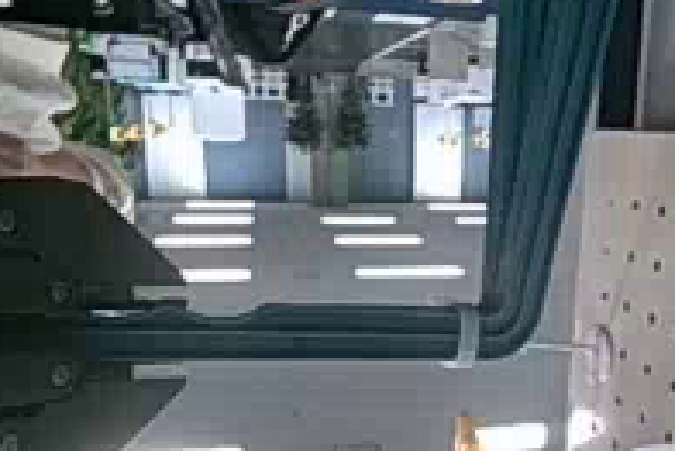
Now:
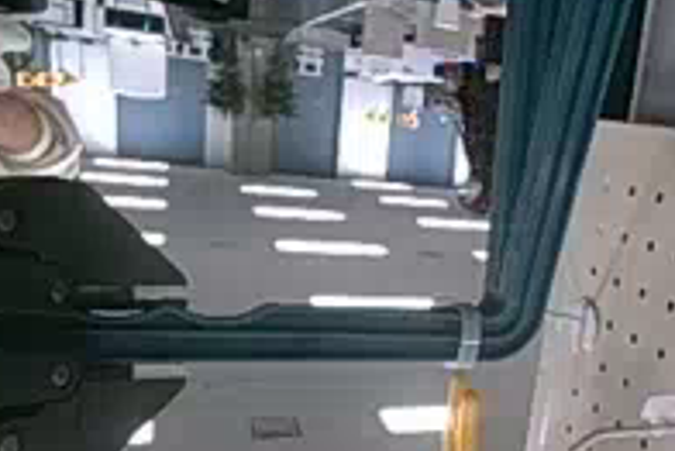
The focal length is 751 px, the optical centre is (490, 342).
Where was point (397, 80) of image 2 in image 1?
[466, 103]
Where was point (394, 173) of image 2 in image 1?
[469, 194]
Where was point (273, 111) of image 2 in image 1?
[349, 143]
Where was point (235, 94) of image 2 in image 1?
[313, 130]
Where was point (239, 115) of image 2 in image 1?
[317, 149]
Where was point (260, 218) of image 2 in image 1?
[340, 247]
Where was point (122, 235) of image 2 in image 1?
on the gripper
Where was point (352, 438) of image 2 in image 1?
out of view
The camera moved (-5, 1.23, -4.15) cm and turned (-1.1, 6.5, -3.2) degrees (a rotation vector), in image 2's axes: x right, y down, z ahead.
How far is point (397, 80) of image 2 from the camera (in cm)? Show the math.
Same point in image 1: (466, 103)
Lens distortion: small
Corrected for the turn = (466, 103) rotated by (1.1, -6.5, 3.2) degrees = (394, 81)
Parallax in x = 394 - 397 = -3 px, too small to triangulate
Estimated depth ≈ 521.4 cm
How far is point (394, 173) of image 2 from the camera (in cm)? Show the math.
Same point in image 1: (469, 194)
Lens distortion: small
Corrected for the turn = (469, 194) rotated by (1.1, -6.5, 3.2) degrees = (392, 174)
Parallax in x = 392 - 394 = -2 px, too small to triangulate
Estimated depth ≈ 495.9 cm
